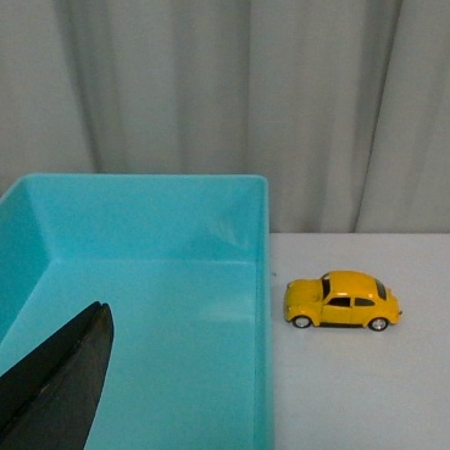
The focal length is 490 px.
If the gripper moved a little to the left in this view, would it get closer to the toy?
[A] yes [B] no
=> B
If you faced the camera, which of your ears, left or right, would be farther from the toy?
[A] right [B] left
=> A
